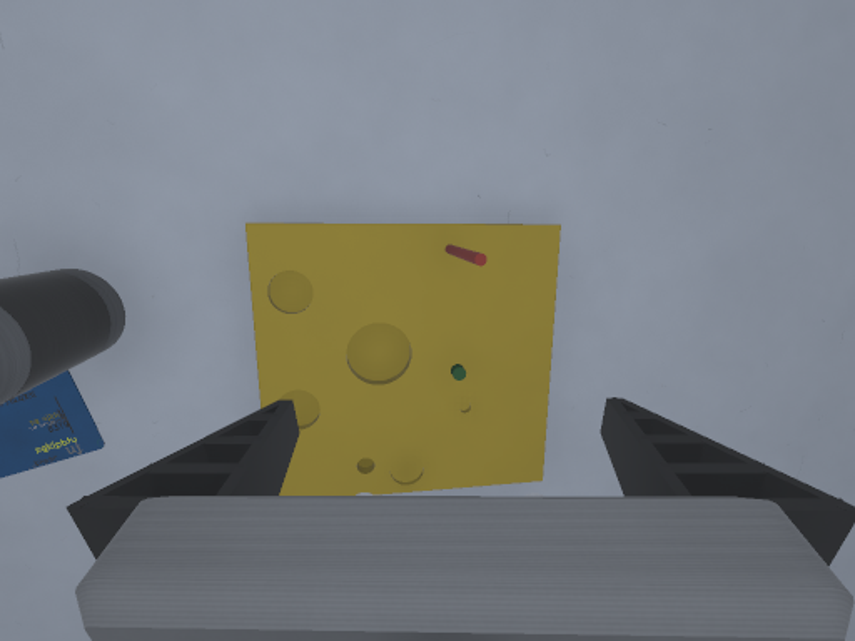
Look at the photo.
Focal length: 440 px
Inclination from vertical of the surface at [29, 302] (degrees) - 0°
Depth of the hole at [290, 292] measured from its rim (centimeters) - 0.5 cm
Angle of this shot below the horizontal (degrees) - 75°
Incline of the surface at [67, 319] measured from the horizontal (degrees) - 90°
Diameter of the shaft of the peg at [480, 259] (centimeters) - 0.5 cm
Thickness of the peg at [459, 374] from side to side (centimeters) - 0.8 cm
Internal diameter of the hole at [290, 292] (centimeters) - 2.4 cm
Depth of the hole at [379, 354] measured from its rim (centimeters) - 0.7 cm
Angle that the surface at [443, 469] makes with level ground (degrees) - 0°
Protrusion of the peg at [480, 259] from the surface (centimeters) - 6.7 cm
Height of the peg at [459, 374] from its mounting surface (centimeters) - 0.6 cm
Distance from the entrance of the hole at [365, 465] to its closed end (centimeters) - 0.7 cm
